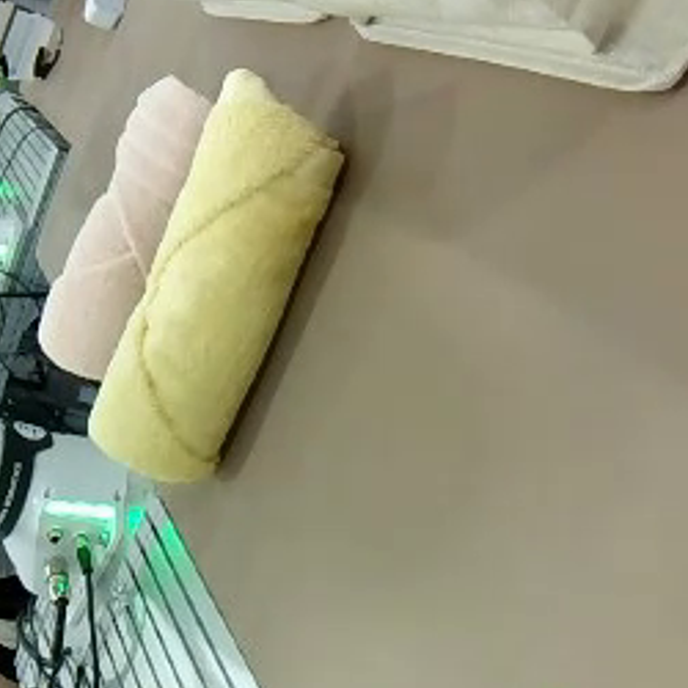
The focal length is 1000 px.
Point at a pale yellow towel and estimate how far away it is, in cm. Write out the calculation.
Position in the image: (216, 276)
Endpoints: (140, 472), (290, 108)
Size in pixels = sqrt((290 - 140)^2 + (472 - 108)^2) = 394 px
Physical size ≈ 21.8 cm
Distance = focal length * physical size / size in pixels = 1000 * 21.8 / 394 = 55.3 cm
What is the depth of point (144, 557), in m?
1.023
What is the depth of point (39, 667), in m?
1.185
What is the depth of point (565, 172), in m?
0.372
